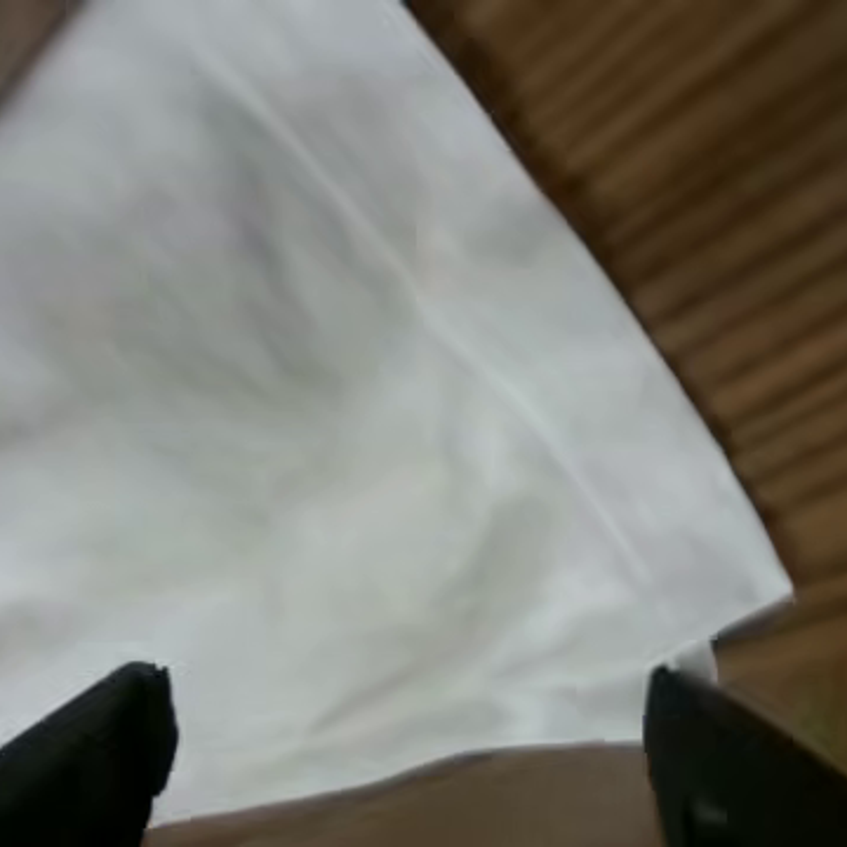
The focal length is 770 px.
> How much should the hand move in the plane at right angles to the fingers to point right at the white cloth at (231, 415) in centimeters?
Move the gripper 3.7 cm to the left and 0.7 cm up.
